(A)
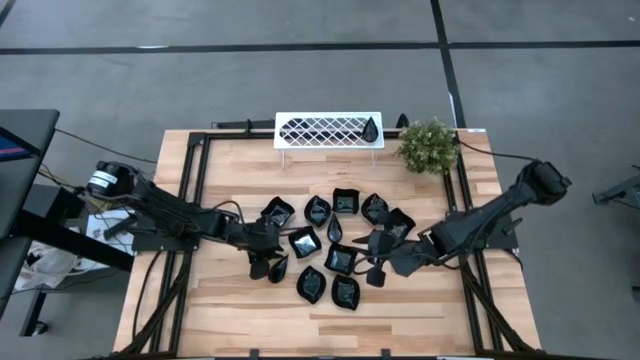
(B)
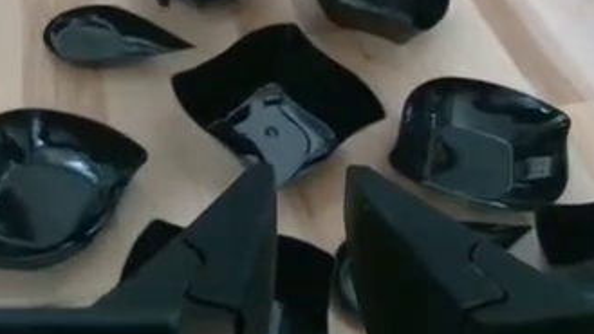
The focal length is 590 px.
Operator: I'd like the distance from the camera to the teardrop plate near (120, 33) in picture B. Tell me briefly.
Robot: Its depth is about 36.6 centimeters.
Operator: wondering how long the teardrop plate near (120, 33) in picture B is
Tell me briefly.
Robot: Approximately 8.0 centimeters.
